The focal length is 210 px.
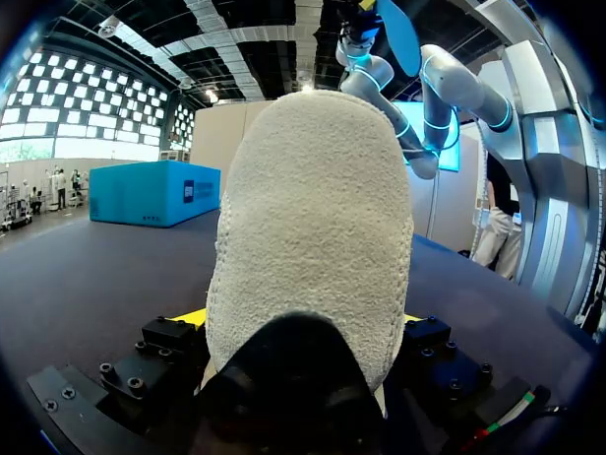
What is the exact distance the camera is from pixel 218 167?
240.5 cm

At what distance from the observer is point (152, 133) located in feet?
16.594

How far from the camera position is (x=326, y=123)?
60mm

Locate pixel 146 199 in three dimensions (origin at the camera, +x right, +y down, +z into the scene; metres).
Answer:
(-0.332, -0.061, 0.347)

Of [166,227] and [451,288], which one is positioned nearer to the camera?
[451,288]

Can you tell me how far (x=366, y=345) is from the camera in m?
0.051

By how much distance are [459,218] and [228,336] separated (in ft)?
9.855

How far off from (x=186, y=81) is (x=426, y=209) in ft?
22.790

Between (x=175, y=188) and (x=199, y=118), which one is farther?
(x=199, y=118)

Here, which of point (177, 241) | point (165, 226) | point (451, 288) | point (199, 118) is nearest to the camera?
point (451, 288)

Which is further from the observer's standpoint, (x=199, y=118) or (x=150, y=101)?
(x=150, y=101)

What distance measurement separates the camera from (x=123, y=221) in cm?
35.0

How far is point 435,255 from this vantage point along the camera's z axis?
34.9 cm

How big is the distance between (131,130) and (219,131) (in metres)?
4.921

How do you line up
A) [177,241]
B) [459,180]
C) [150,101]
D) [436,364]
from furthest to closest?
1. [150,101]
2. [459,180]
3. [177,241]
4. [436,364]

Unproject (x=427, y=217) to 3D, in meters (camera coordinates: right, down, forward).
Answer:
(1.521, -0.129, 2.217)

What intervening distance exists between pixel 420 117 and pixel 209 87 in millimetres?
6370

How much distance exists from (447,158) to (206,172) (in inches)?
73.76

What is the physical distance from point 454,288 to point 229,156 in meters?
2.593

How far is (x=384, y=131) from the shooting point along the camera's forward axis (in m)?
0.063

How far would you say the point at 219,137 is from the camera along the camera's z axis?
7.623 feet

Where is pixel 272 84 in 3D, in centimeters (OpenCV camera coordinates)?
(-89.9, -429.3, 511.6)

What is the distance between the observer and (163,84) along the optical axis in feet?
14.476
